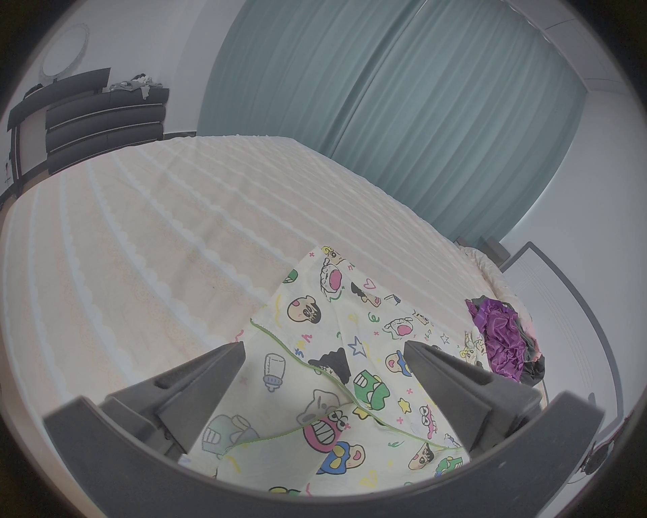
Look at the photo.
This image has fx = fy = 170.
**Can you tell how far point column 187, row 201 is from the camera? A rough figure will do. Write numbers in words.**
Two hundred forty-seven millimetres

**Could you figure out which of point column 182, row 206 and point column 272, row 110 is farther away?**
Point column 272, row 110

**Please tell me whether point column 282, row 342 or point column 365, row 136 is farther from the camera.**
Point column 365, row 136

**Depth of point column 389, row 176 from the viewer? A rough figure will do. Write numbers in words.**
One thousand two hundred forty millimetres

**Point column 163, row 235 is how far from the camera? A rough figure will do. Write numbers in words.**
One hundred eighty-five millimetres

